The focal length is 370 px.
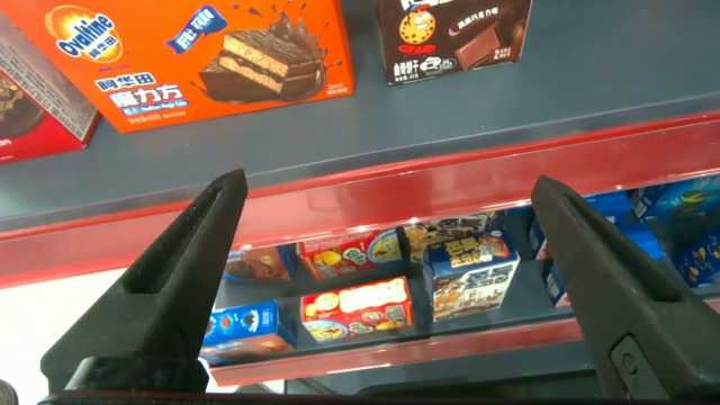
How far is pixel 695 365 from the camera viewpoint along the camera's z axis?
64mm

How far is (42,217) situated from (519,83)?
31.8 centimetres

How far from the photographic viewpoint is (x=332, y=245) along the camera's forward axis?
56.9 cm

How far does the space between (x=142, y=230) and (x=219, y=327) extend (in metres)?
0.315

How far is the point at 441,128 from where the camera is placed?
21.9 centimetres

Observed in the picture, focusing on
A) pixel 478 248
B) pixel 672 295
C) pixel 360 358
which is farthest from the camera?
pixel 360 358

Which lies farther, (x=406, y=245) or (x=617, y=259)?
(x=406, y=245)

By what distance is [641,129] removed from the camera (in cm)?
20.8

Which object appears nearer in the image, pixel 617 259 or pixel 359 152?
pixel 617 259

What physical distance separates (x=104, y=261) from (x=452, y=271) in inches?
13.73

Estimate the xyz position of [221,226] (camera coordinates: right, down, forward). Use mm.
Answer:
(-38, 6, 102)

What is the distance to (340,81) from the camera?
23.9 centimetres

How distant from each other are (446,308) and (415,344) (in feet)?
0.256

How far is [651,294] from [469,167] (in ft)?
0.465

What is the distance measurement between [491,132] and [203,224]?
0.172 meters

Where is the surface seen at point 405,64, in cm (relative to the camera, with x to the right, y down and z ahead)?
(3.1, -9.1, 23.5)

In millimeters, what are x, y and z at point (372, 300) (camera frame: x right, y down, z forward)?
(21, 127, 493)

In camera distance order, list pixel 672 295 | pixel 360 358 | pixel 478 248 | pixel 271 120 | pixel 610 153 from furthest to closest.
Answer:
pixel 360 358
pixel 478 248
pixel 271 120
pixel 610 153
pixel 672 295

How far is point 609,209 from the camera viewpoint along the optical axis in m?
0.484

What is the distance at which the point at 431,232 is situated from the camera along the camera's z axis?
1.724 feet

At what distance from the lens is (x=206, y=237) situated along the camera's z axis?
0.093m

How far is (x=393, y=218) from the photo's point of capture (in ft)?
0.764
